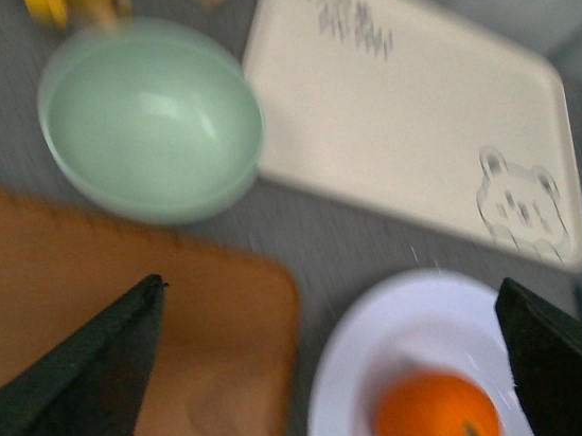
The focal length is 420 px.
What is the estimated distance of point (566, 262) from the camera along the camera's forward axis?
0.423 m

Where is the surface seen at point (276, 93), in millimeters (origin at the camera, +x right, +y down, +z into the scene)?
(-13, -108, 365)

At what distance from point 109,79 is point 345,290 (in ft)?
0.747

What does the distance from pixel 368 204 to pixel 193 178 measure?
148 mm

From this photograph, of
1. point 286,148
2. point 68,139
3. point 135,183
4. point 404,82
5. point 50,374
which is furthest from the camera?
point 404,82

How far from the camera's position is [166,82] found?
1.004ft

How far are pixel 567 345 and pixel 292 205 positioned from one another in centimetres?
26.6

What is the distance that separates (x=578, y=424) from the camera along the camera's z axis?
2.99 inches

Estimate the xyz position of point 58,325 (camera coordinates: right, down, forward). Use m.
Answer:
(-0.134, 0.062, 0.242)

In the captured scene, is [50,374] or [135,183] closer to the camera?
[50,374]

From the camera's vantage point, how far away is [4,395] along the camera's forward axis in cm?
6.3

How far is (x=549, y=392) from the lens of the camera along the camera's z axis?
82 mm

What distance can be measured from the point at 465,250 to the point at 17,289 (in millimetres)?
349

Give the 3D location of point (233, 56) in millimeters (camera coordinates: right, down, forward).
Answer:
(-50, -140, 364)

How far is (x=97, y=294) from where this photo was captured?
25.4cm

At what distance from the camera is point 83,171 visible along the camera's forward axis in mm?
268

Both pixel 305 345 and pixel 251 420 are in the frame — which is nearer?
pixel 251 420

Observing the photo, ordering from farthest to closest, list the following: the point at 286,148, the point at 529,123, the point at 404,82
1. the point at 529,123
2. the point at 404,82
3. the point at 286,148

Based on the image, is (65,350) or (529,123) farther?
(529,123)

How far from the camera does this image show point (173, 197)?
0.963 ft

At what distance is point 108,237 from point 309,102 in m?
0.206

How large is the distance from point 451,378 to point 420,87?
0.295 m

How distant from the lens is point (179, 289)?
0.896 feet
